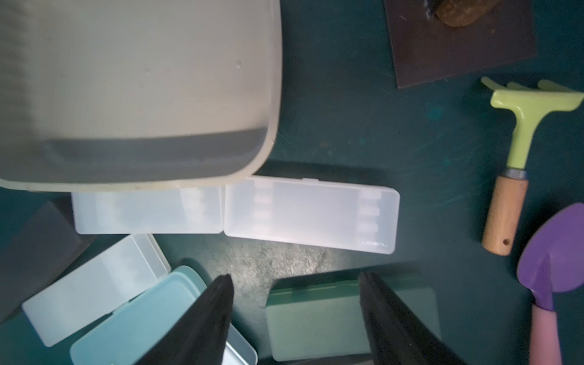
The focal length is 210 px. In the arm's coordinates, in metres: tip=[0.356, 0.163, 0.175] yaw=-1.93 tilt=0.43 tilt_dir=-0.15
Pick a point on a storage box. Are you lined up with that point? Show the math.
Storage box: pixel (311, 212)
Where the gripper would land: (307, 218)
Offset right in the picture ≈ 0.005 m
Offset up in the picture ≈ 0.007 m
Picture right, in the arm's axes = (cos(yaw), sin(yaw)) = (cos(-1.93), sin(-1.93)) = (-0.352, -0.936)
Picture up, in the arm's axes = (-sin(yaw), cos(yaw)) = (0.936, -0.352)
Move = offset right · picture right + offset up · picture up = 0.005 · (-0.352, -0.936) + 0.007 · (0.936, -0.352) = (0.005, -0.007) m
New position = tip + move = (0.356, 0.163) + (0.005, -0.007) = (0.361, 0.156) m
Distance to move = √(0.005² + (-0.007)²) = 0.009 m
Lined up (within 0.02 m)? 0.009 < 0.02, so yes
